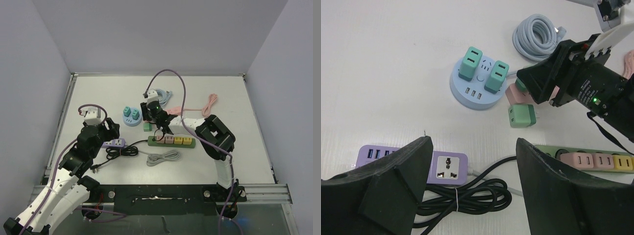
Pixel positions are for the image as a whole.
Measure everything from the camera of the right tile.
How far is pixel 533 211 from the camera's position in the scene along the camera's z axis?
9.8cm

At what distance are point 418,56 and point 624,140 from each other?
0.507 meters

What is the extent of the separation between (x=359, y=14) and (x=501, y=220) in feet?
1.532

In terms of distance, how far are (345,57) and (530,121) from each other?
1.167 ft

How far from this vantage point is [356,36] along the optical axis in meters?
0.353

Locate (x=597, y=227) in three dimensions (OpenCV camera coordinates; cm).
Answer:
(3.1, 2.9, 5.0)

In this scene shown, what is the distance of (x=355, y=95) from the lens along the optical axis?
1.045 ft

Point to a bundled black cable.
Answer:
[468, 195]

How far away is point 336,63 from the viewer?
0.326m

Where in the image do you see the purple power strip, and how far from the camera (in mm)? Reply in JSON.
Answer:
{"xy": [449, 168], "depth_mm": 295}

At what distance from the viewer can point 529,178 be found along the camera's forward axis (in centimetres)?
10.5

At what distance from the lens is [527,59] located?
45.1cm

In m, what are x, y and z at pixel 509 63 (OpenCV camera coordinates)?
(0.069, -0.127, 0.433)

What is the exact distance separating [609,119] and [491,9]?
384mm

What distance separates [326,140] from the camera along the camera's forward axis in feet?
0.940

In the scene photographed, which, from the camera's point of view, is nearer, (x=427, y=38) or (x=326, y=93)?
(x=326, y=93)

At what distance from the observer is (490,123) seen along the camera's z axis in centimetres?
37.2

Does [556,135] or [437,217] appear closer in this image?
[437,217]
